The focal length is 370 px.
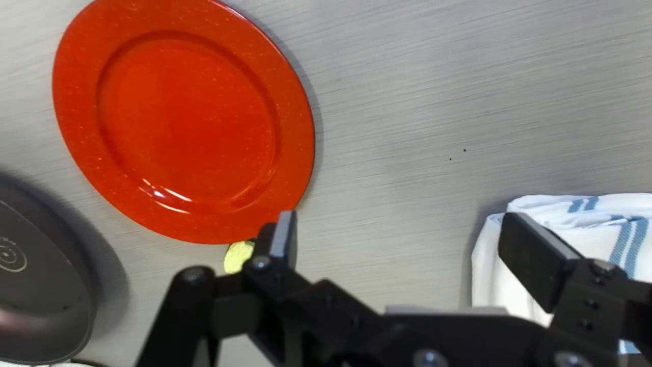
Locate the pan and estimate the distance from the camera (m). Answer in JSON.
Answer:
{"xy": [38, 285], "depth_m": 0.523}

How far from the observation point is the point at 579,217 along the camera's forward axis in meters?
0.326

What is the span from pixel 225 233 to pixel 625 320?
14.23 inches

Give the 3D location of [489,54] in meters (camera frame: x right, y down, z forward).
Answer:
(0.135, -0.107, 0.308)

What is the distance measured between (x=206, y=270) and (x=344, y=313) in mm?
47

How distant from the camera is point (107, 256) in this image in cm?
48.2

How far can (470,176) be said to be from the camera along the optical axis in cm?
36.2

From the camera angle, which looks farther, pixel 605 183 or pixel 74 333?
pixel 74 333

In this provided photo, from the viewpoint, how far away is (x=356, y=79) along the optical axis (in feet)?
1.087

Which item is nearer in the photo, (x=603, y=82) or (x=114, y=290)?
(x=603, y=82)

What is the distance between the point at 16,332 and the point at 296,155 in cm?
52.3

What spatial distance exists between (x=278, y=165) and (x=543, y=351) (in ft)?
1.027

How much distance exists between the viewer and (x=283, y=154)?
362 mm

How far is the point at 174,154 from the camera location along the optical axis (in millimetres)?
390

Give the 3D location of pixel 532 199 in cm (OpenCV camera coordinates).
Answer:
(19.4, 1.4, 35.1)

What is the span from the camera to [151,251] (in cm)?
46.7

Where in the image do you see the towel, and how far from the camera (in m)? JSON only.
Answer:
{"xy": [595, 239], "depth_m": 0.316}

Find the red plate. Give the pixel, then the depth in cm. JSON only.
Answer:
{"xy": [186, 127], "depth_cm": 37.4}

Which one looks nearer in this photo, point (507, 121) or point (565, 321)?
point (565, 321)

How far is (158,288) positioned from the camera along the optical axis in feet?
1.638

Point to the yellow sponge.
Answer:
[237,257]
